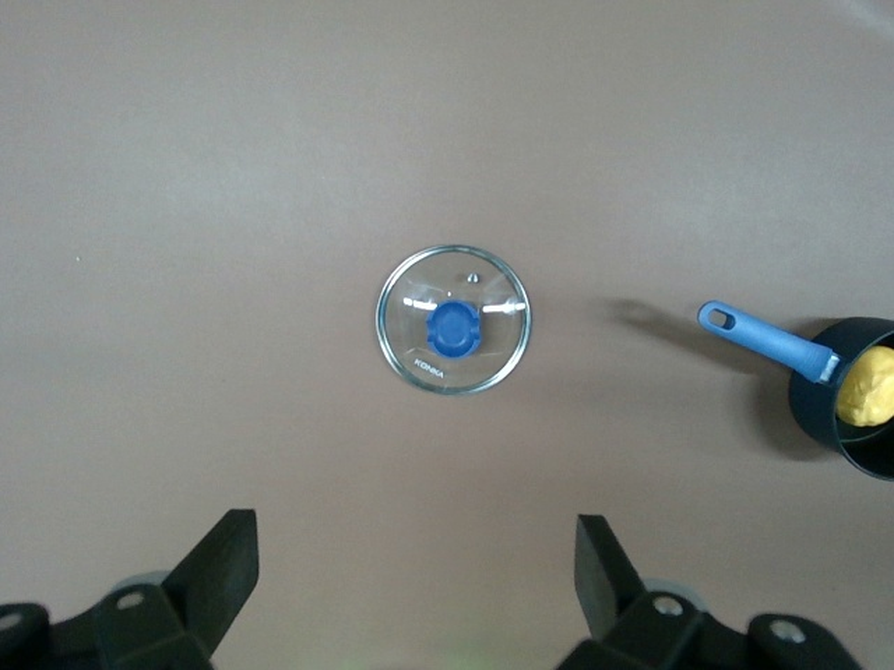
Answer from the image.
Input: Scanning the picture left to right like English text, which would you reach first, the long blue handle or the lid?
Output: The lid.
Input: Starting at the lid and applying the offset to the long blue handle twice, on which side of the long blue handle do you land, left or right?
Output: Right.
